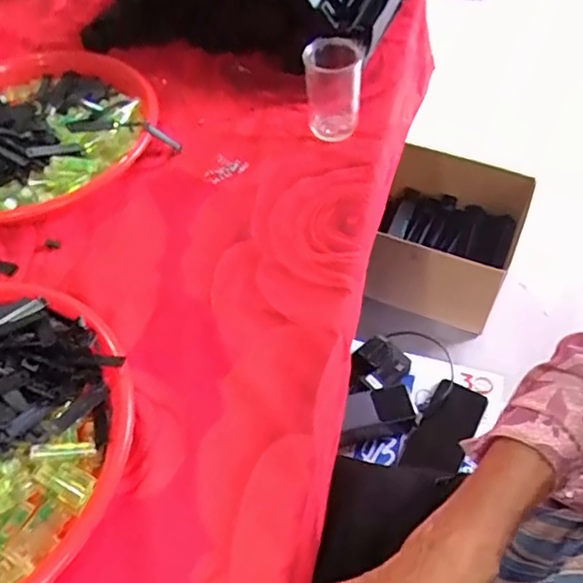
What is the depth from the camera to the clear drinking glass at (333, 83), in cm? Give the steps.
Edges: (333, 36), (333, 142)
True span parallel to the image plane ≈ 9.8 cm
Span in pixels = 142 − 36 = 106 px
Focal length ≈ 580 px
Depth = focal length × true span ÷ span in pixels = 580 × 9.8 ÷ 106 = 53.6 cm
